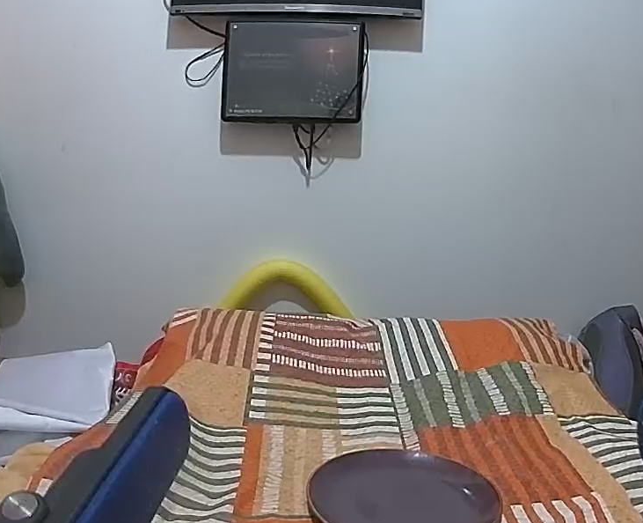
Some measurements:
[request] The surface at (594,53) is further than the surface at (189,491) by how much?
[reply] 0.98 m
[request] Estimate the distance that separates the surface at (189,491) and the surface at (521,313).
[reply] 1.42 m
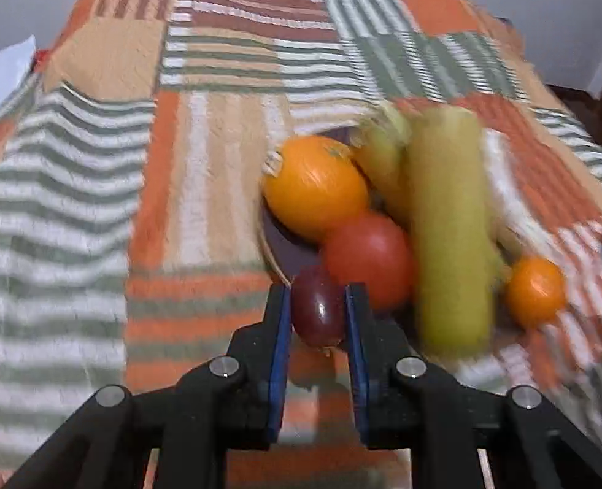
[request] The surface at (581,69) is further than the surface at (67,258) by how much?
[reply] 1.30 m
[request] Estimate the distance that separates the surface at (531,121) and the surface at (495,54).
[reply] 0.11 m
